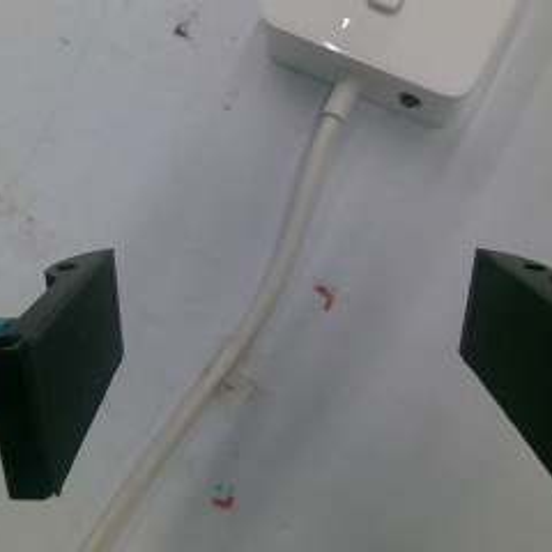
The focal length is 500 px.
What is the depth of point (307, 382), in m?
0.21
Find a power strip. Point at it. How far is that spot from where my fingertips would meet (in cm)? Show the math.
Where the fingertips would meet: at (291, 309), depth ≈ 11.4 cm
Power strip: at (415, 47), depth ≈ 18.0 cm
Forward = object depth - fingertip depth = 18.0 - 11.4 = 6.6 cm
Right of the fingertips ≈ 5.1 cm
Down from the fingertips ≈ -9.0 cm
Straight-line distance = √(forward² + right² + down²) = √(6.6² + 5.1² + (-9.0)²) = 12.3 cm
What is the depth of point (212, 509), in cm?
21.0
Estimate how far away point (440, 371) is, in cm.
19.9
